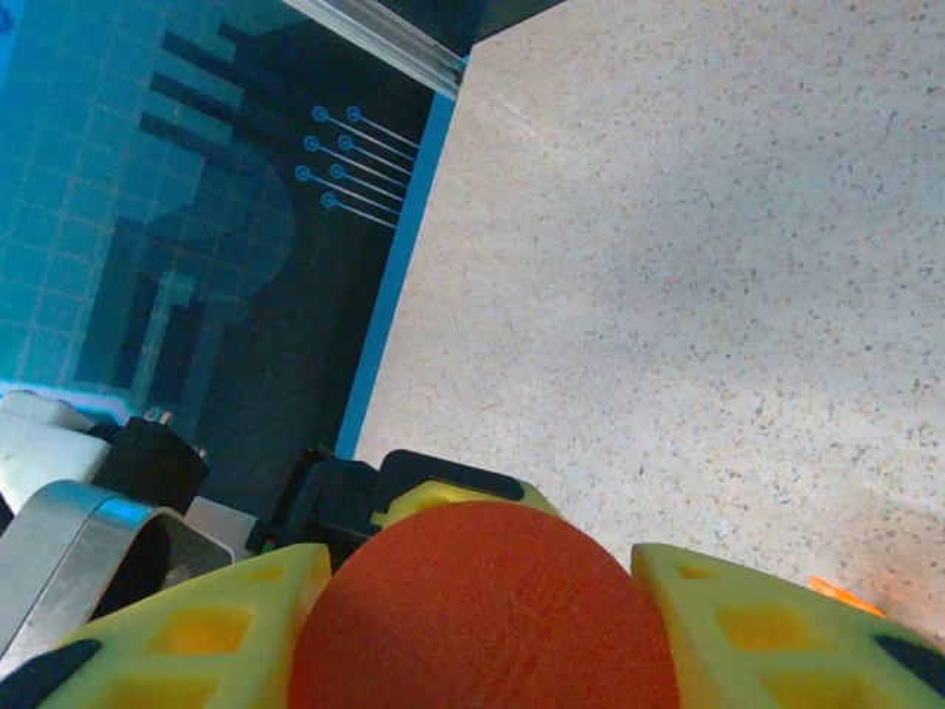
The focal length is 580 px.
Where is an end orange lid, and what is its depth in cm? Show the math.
Position in the image: (477, 604)
Endpoints: (315, 605), (654, 605)
Size in the image = 654 - 315 = 339 px
Physical size ~ 4.4 cm
Depth = focal length * physical size / size in the image = 580 * 4.4 / 339 = 7.5 cm
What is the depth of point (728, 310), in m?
0.35
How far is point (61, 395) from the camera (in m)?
0.58
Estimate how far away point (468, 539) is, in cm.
8.0
